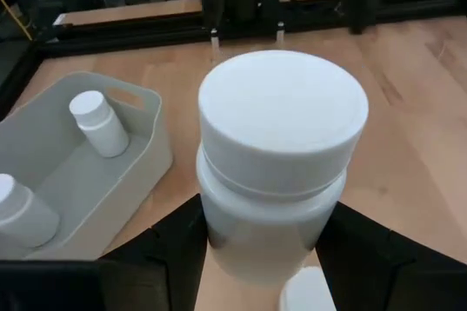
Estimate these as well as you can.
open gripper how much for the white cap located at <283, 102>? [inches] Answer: I'd put it at 1.3 inches.
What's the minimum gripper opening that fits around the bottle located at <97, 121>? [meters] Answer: It measures about 0.037 meters.
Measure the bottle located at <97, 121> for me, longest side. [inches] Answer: Roughly 3.0 inches at its longest.
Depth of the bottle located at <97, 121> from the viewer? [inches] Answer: Around 11.3 inches.
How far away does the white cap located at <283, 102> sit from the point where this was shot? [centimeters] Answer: The depth is 5.9 centimeters.
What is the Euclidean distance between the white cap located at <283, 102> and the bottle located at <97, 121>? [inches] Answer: Somewhere around 10.7 inches.
